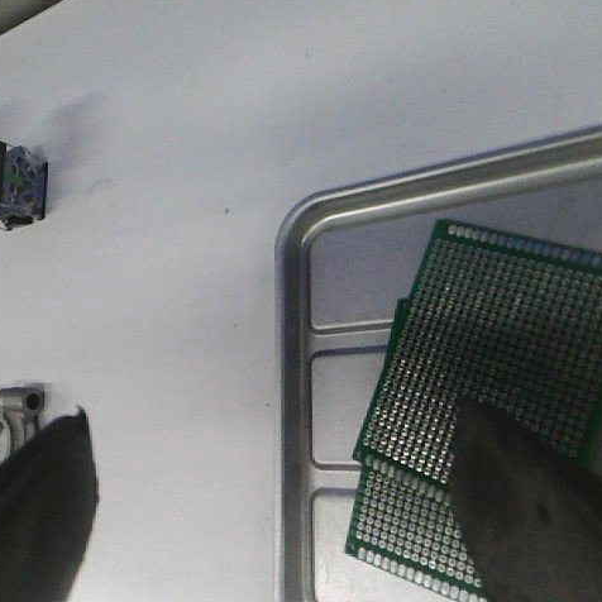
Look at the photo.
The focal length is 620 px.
is the gripper right of the green perforated circuit board at column 515, row 323? Return JSON.
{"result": false}
Suppose the gripper doesn't move. Would the shallow silver-grey metal tray at column 591, row 190 need to move left to come in line with it? Return JSON.
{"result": true}
The shallow silver-grey metal tray at column 591, row 190 is the goal: which vertical direction on screen gets the green perforated circuit board at column 515, row 323 there? Return JSON.
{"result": "up"}
